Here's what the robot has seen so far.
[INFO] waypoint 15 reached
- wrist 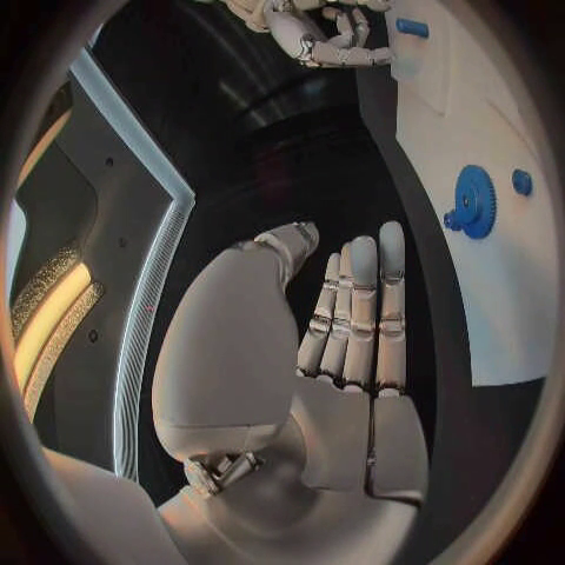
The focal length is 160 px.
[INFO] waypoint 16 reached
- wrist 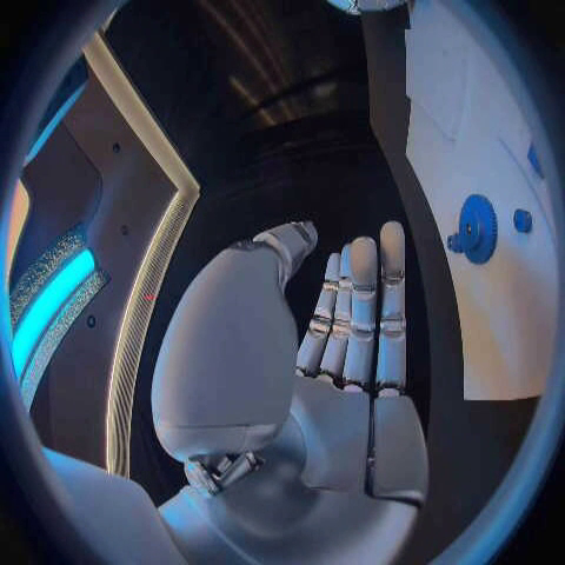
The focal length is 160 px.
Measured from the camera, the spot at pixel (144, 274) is 41.4 inches away.
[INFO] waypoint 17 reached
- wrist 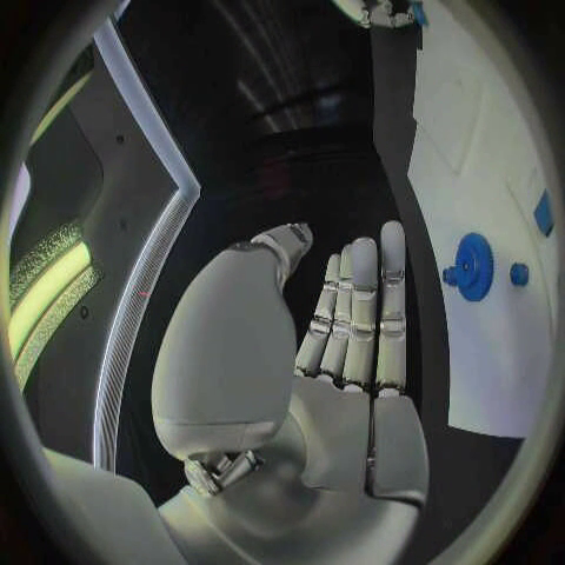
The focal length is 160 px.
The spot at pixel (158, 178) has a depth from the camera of 42.6 inches.
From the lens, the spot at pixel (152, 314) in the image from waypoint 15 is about 42.8 inches away.
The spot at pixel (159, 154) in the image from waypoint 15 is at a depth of 42.0 inches.
